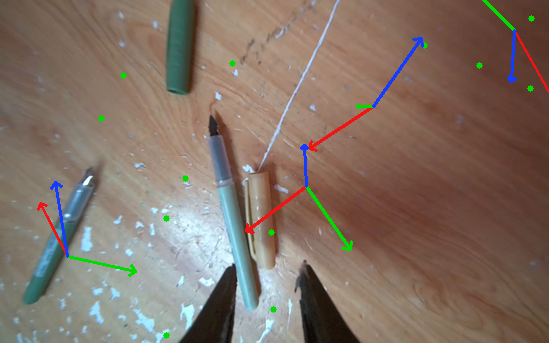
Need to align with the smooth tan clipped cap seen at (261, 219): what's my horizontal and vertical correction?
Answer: The move is 0.6 centimetres left and 0.4 centimetres up.
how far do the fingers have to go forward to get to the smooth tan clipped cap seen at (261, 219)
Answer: Around 3.4 centimetres to go.
